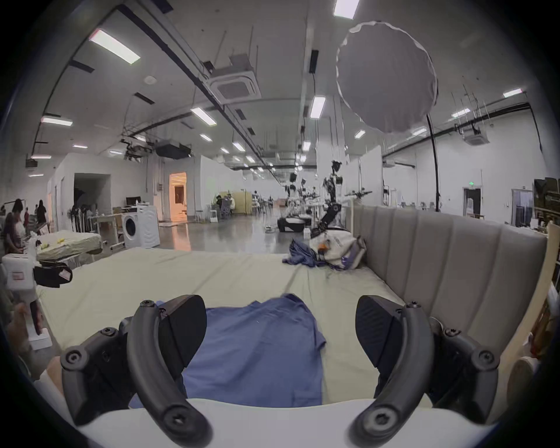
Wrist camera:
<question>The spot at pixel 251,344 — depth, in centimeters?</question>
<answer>~37.3 cm</answer>
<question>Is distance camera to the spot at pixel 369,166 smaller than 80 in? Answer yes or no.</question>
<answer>no</answer>
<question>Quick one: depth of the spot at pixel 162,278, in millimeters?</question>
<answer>~713 mm</answer>
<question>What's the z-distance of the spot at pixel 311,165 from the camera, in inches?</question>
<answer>~304.6 in</answer>
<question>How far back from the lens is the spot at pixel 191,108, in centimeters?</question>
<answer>~341.0 cm</answer>
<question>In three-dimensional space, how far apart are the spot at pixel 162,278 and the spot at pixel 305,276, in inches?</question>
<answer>~30.0 in</answer>
